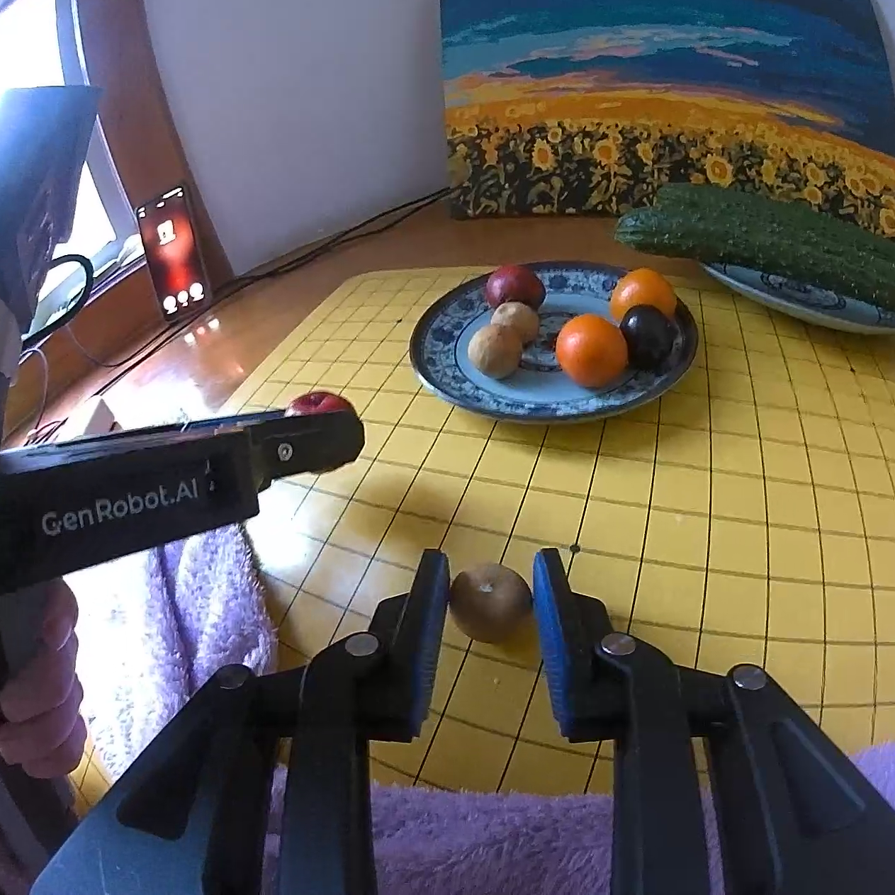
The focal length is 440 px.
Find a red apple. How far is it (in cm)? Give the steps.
Pixel: (514, 282)
Opposite edges: (485, 287), (543, 287)
Apparent size = 543 - 485 = 58 px
Real size: about 3.2 cm
Depth = focal length * real size / apparent size = 440 * 3.2 / 58 = 24.3 cm
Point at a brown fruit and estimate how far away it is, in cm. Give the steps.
Pixel: (490, 599)
Opposite edges: (460, 573), (517, 629)
Apparent size = sqrt((517 - 460)^2 + (629 - 573)^2) = 80 px
Real size: about 2.2 cm
Depth = focal length * real size / apparent size = 440 * 2.2 / 80 = 12.1 cm
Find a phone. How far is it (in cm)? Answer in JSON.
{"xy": [175, 266], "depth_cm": 37.7}
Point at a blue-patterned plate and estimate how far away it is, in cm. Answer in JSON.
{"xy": [541, 394], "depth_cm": 19.5}
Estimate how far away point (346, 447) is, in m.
0.14
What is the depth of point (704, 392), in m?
0.19
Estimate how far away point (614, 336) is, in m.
0.18
